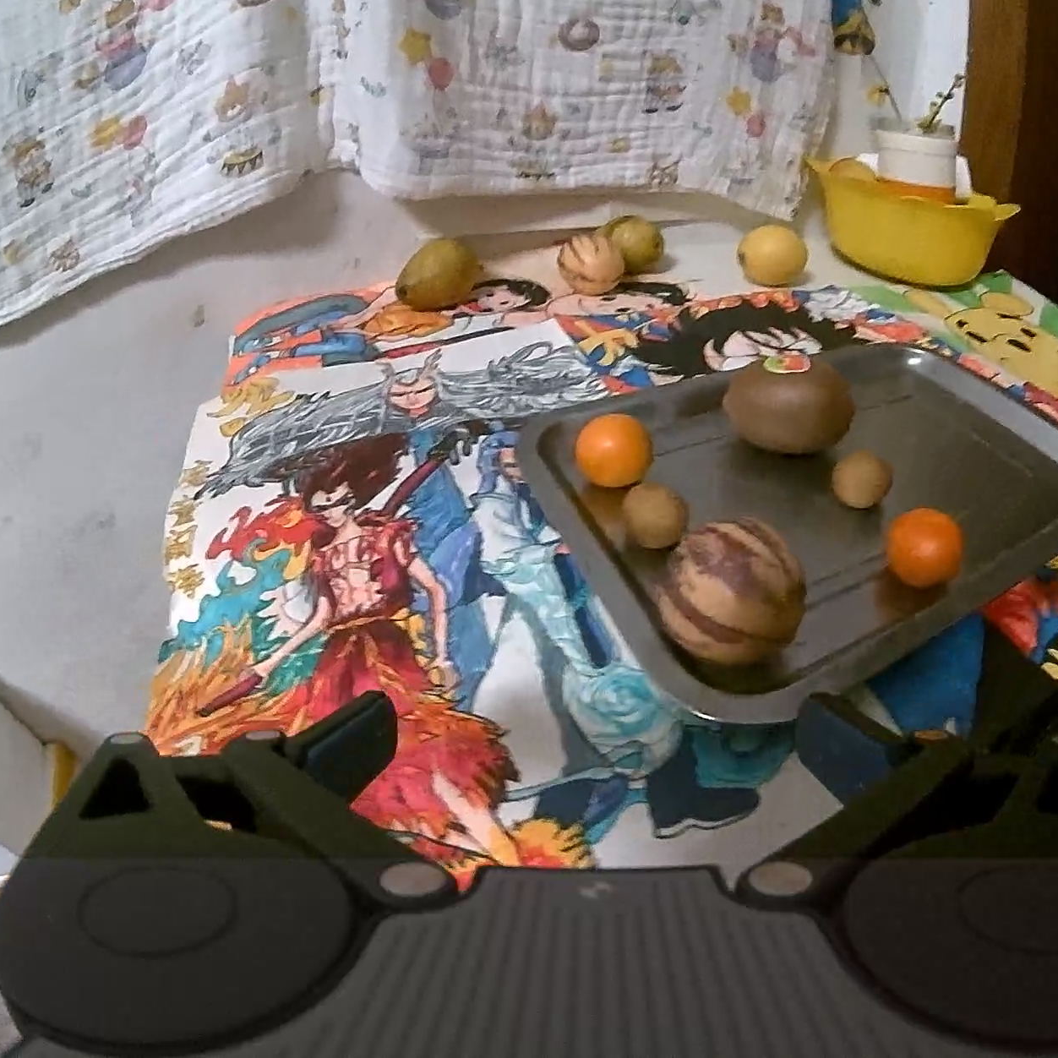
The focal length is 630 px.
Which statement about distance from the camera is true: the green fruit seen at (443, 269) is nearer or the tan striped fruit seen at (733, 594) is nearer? the tan striped fruit is nearer
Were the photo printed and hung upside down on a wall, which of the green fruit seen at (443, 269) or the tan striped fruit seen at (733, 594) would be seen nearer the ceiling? the tan striped fruit
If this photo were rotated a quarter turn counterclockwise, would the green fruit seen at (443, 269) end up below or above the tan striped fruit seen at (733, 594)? below
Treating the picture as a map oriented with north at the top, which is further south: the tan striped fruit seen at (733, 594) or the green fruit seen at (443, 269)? the tan striped fruit
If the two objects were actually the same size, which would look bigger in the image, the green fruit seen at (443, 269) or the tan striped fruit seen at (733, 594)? the tan striped fruit
